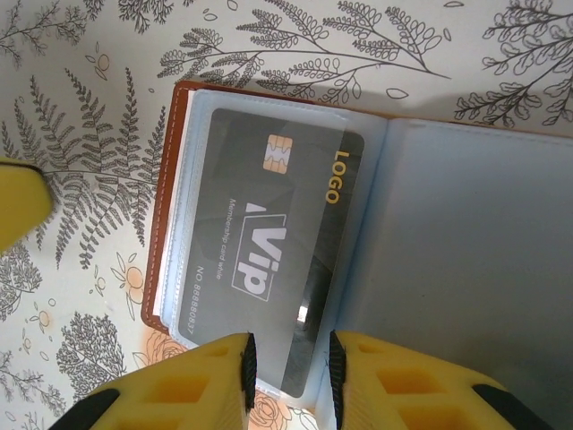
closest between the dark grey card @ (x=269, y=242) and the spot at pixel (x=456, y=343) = The spot at pixel (x=456, y=343).
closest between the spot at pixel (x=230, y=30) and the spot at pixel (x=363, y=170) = The spot at pixel (x=363, y=170).
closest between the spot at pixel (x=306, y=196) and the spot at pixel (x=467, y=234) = The spot at pixel (x=467, y=234).
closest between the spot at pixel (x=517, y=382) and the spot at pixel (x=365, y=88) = The spot at pixel (x=517, y=382).
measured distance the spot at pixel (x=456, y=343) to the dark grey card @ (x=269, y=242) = 2.3 in.
